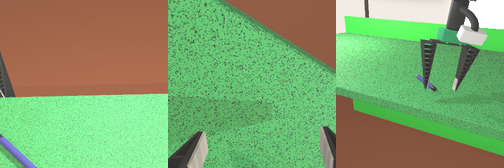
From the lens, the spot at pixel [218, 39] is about 7.4 in away.
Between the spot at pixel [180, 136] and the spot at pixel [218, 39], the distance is 3.6 in.
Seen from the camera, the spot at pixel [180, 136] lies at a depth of 8.7 in.
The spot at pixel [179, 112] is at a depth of 8.4 in.
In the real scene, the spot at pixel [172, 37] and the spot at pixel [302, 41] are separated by 38.4 in, point to point.
